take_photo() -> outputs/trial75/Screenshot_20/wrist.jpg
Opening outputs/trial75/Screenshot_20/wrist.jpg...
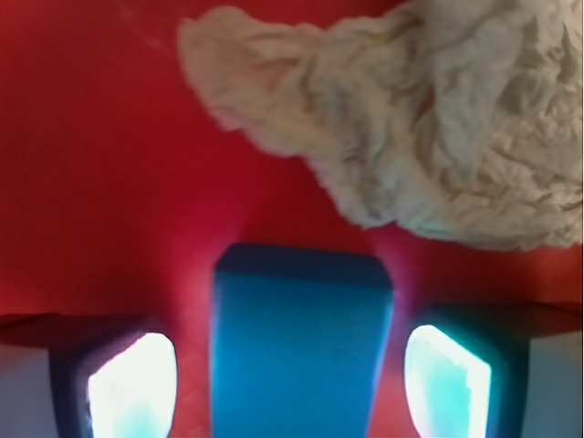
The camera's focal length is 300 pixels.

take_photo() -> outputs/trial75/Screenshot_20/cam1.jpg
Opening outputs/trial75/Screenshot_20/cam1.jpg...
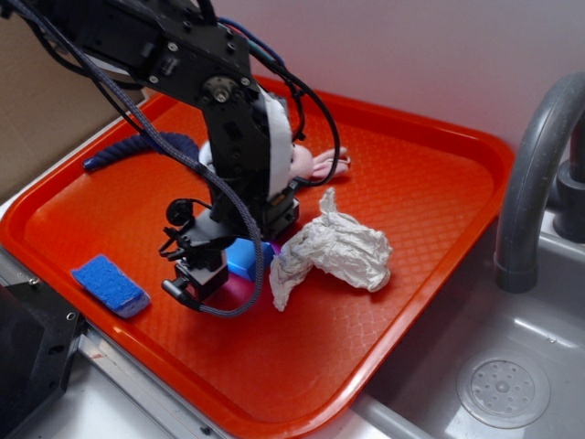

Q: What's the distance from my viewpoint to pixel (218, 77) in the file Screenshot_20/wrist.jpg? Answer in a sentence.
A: The camera sees pixel (218, 77) in the file Screenshot_20/wrist.jpg at a depth of 6.0 centimeters.
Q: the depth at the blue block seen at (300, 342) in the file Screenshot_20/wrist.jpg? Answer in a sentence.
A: The blue block seen at (300, 342) in the file Screenshot_20/wrist.jpg has a depth from the camera of 5.8 centimeters.
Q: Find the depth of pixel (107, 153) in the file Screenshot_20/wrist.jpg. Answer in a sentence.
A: Relative to the camera, pixel (107, 153) in the file Screenshot_20/wrist.jpg sits at a depth of 6.7 centimeters.
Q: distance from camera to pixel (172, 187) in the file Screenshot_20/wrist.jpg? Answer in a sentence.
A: Relative to the camera, pixel (172, 187) in the file Screenshot_20/wrist.jpg sits at a depth of 6.8 centimeters.
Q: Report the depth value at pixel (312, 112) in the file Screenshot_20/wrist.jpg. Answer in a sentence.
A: Seen from the camera, pixel (312, 112) in the file Screenshot_20/wrist.jpg lies at a depth of 5.9 centimeters.
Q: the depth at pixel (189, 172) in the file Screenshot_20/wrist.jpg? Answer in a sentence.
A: As far as I can tell, pixel (189, 172) in the file Screenshot_20/wrist.jpg is 6.7 centimeters from the camera.
